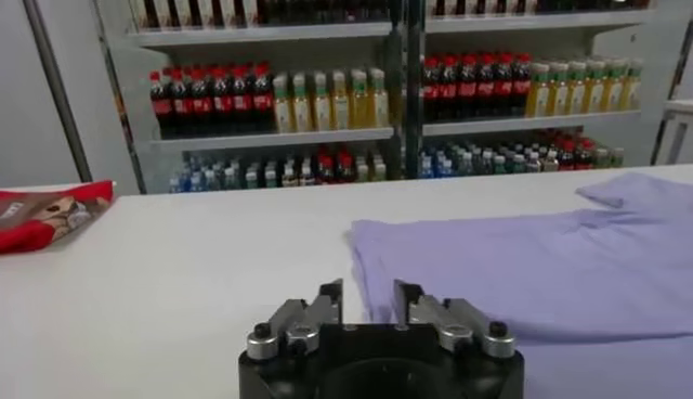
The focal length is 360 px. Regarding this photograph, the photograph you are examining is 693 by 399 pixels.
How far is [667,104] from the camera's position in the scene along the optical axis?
4.039ft

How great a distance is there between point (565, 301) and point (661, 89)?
1493mm

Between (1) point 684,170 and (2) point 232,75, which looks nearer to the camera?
(1) point 684,170

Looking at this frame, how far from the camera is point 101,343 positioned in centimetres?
27.5

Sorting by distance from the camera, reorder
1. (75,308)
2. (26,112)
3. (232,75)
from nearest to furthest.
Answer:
(75,308), (232,75), (26,112)

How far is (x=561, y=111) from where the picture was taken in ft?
4.524

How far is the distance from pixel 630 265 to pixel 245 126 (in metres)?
1.223

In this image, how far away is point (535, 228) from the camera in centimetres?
42.4

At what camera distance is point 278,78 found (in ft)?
4.223

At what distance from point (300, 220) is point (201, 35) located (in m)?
1.015

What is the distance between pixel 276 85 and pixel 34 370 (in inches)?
45.63

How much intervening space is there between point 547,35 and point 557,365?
69.72 inches

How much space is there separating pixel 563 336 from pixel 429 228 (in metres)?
0.193

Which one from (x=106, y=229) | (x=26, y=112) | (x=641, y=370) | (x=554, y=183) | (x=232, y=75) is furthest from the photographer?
(x=26, y=112)

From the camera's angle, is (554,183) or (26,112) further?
(26,112)

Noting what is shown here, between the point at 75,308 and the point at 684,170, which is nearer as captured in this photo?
the point at 75,308

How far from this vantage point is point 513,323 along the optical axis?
28.0cm

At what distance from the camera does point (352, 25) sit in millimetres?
1202

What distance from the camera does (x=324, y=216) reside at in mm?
472

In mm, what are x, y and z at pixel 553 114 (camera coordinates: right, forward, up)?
(807, 1381, 353)

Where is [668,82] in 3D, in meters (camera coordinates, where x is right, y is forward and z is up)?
(1.166, 1.283, 0.442)

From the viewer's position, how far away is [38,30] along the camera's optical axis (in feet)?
5.480

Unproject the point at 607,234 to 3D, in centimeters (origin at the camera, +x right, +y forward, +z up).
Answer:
(30.0, 40.6, -3.4)
